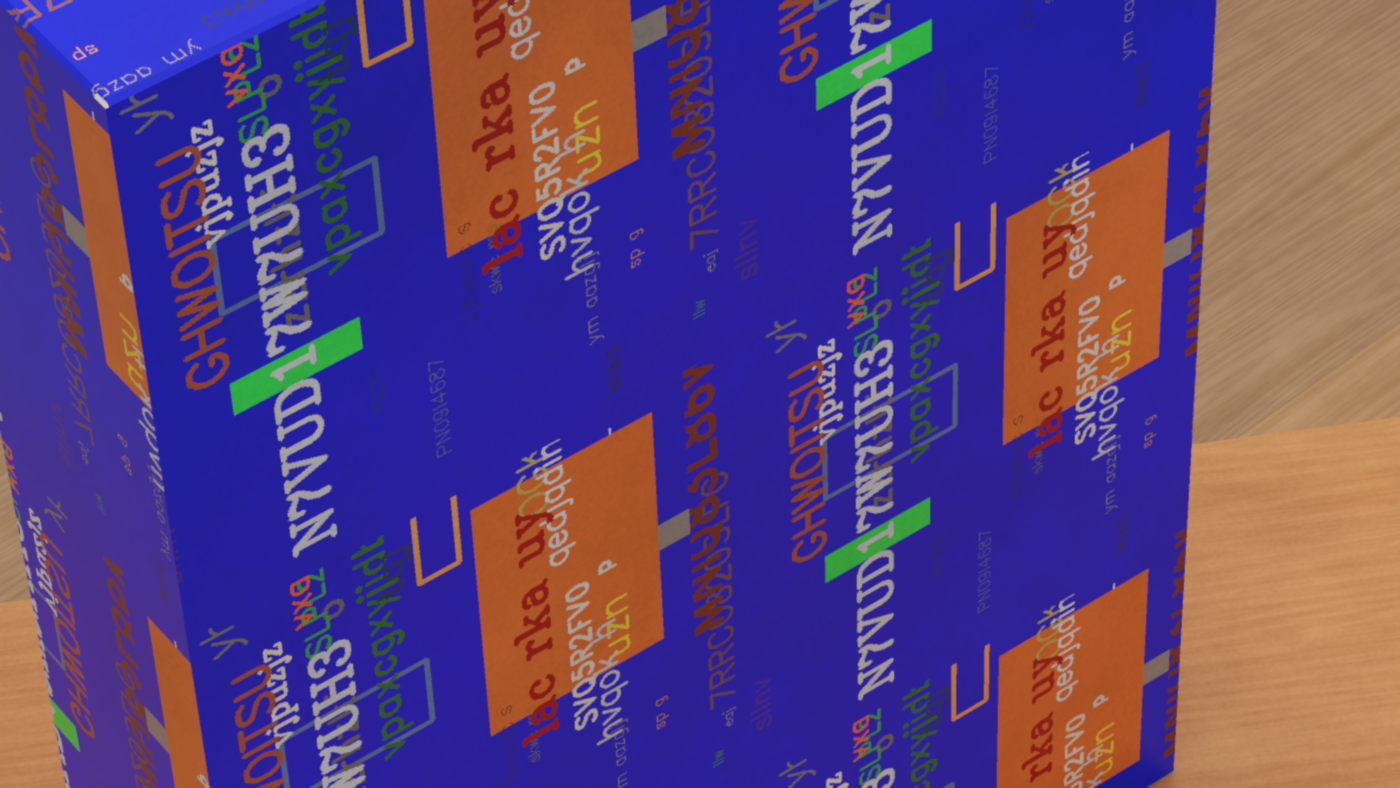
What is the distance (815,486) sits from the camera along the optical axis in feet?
2.545

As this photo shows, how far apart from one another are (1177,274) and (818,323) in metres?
0.080

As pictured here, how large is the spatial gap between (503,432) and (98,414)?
0.206 ft

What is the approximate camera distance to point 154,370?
66.6cm

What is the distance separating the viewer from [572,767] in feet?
2.555

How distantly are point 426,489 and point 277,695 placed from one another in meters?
0.038

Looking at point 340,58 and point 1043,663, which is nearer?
point 340,58

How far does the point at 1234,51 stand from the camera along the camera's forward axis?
2529mm

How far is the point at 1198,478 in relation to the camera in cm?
94.8

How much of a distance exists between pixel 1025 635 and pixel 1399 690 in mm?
102

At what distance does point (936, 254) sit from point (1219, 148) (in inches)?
68.30

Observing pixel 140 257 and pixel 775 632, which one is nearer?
pixel 140 257

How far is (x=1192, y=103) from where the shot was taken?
779 mm

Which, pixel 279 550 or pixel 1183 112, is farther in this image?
pixel 1183 112

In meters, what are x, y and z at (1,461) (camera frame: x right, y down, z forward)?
(-0.329, 0.032, 2.349)

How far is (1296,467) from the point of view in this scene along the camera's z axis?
94.9 cm

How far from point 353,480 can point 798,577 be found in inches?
4.17

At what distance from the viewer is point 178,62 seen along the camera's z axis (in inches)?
25.06

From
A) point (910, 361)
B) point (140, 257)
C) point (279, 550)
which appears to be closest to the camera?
point (140, 257)

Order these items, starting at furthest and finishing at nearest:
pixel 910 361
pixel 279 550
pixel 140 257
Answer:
1. pixel 910 361
2. pixel 279 550
3. pixel 140 257

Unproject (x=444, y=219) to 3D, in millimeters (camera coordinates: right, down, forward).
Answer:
(-35, -24, 685)

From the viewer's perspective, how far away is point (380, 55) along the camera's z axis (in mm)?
658

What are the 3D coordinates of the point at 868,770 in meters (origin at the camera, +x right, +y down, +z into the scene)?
(0.028, 0.063, 0.832)
